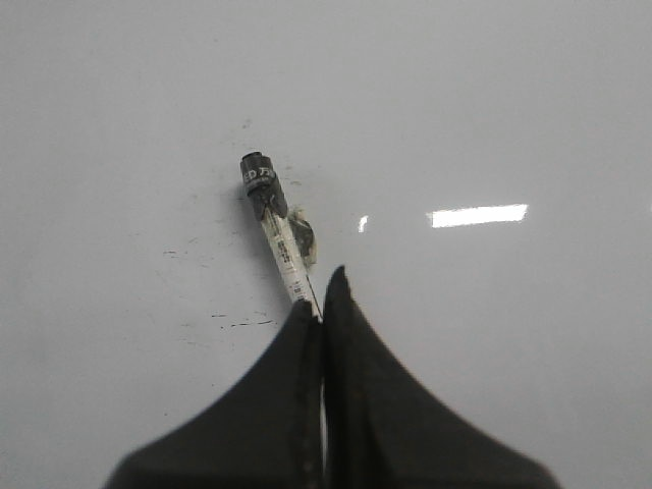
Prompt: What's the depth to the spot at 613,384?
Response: 0.312 m.

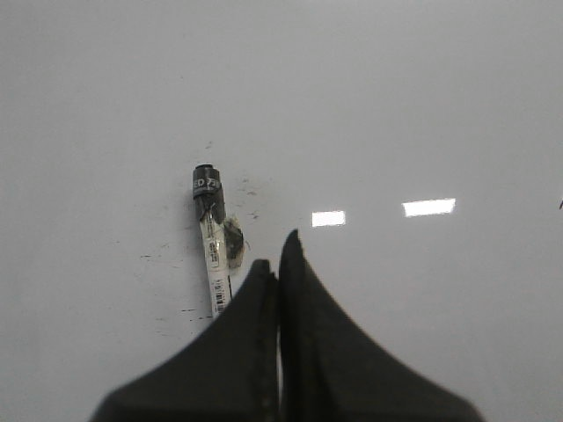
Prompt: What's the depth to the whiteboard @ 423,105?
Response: 0.344 m.

